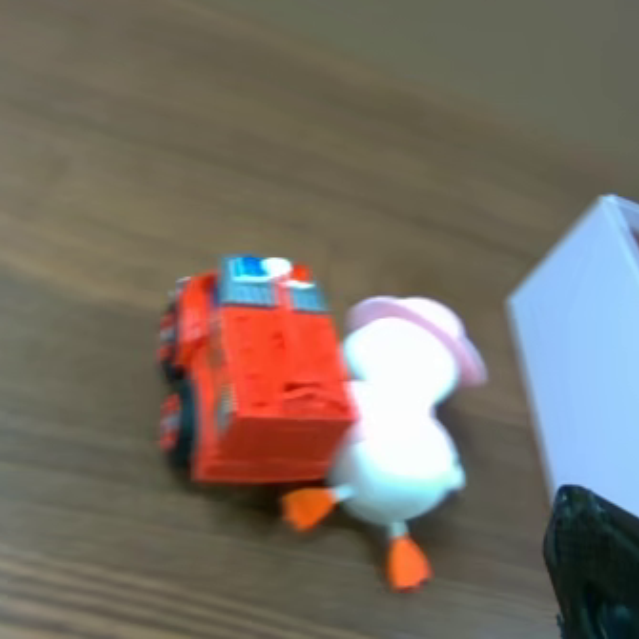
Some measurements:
Question: How far must I translate sideways so my jaws align with the red toy truck @ x=258, y=409?
Answer: right by 0.2 centimeters

Question: Determine the axial distance between the fingertips and the red toy truck @ x=258, y=409.
Answer: ~9.2 centimeters

Question: Is the white duck @ x=411, y=351 left or right of the gripper, and by how much?
Answer: right by 6.8 centimeters

Question: How much further along its pointing direction must the tool tip go to reach the level of the white duck @ x=411, y=351?
Answer: ~16.0 centimeters

